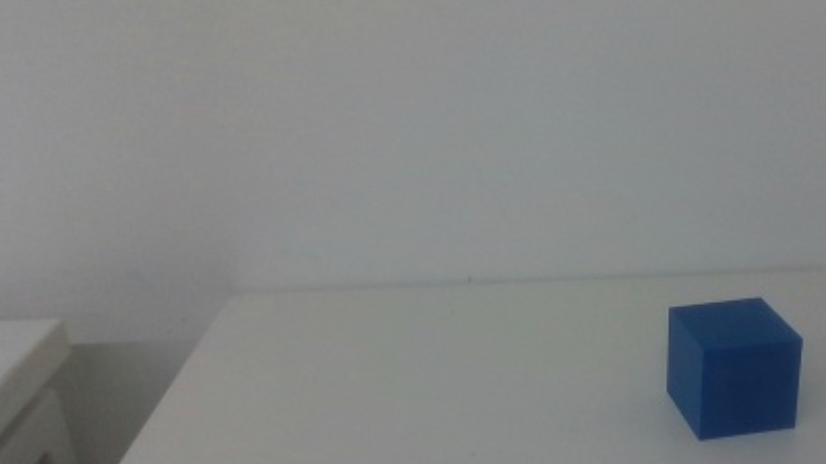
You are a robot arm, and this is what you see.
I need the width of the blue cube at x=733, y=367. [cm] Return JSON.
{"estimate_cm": 6.8}

